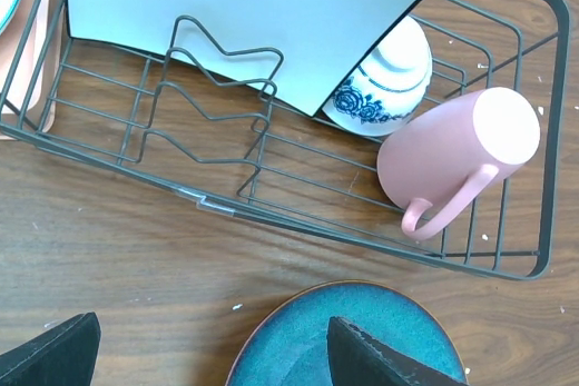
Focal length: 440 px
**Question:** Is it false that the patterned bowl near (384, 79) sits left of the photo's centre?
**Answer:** yes

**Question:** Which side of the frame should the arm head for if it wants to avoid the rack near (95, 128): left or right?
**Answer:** right

